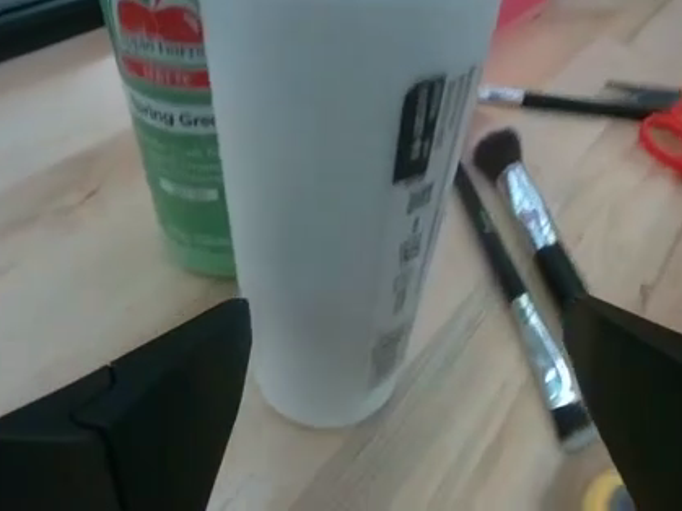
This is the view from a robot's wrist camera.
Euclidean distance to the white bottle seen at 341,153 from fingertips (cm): 4.2
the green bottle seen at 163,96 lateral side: left
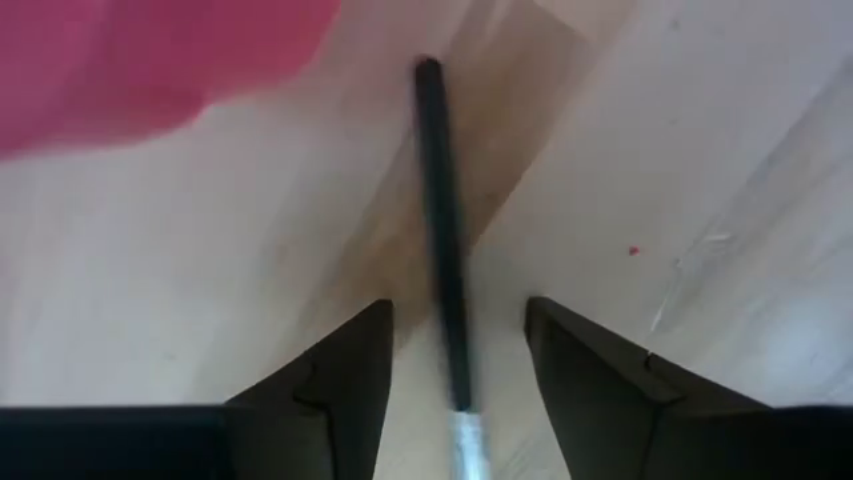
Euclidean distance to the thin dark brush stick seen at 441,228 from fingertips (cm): 2.9
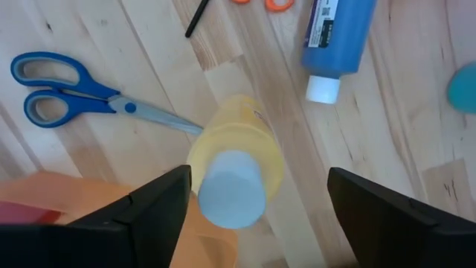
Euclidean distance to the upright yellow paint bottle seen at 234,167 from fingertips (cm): 1.8
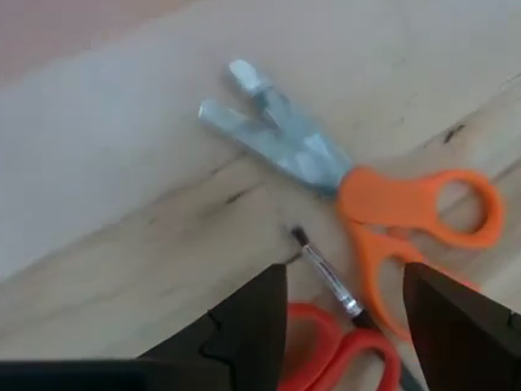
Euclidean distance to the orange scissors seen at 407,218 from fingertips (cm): 3.7
